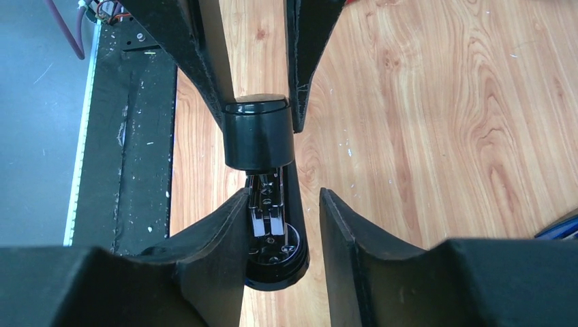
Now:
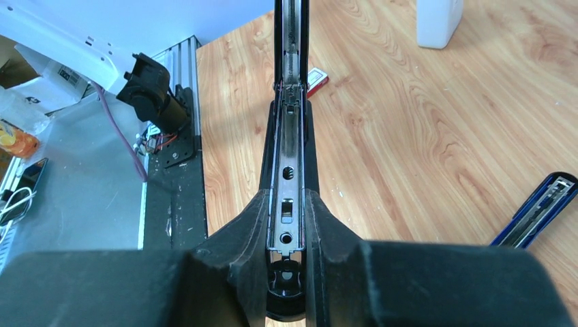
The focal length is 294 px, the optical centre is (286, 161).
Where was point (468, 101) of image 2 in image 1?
[534, 81]
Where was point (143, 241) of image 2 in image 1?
[85, 143]
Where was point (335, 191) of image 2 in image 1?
[344, 147]
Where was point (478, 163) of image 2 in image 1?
[518, 162]
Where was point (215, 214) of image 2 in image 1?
[186, 132]
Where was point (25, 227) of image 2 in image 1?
out of view
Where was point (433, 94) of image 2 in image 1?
[496, 57]
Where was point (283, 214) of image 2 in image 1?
moved
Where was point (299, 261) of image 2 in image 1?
moved
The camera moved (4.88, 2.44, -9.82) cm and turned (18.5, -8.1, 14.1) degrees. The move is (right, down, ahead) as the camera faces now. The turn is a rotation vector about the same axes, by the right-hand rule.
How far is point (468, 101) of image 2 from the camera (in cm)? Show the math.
Match in image 1: (534, 81)
Lens distortion: small
With the camera's turn undone = (534, 81) rotated by (-18.5, 8.1, -14.1) degrees = (574, 107)
Shift in x = 574 - 468 = 106 px
Pixels from centre = 574 - 286 = 288 px
Depth = (focal length × move right - pixels from centre × move ahead) / shift = (294 × 4.88 - 288 × (-9.82)) / 106 = (1434.72 - (-2828.16)) / 106 = 4262.88 / 106 = 40.2 cm
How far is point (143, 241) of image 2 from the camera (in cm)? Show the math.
Match in image 1: (85, 143)
Lens distortion: small
With the camera's turn undone = (85, 143) rotated by (-18.5, 8.1, -14.1) degrees = (145, 281)
Shift in y = 281 - 241 = 40 px
Pixels from centre = 281 - 161 = 120 px
Depth = (focal length × move down - pixels from centre × move ahead) / shift = (294 × 2.44 - 120 × (-9.82)) / 40 = (717.36 - (-1178.4)) / 40 = 1895.76 / 40 = 47.4 cm
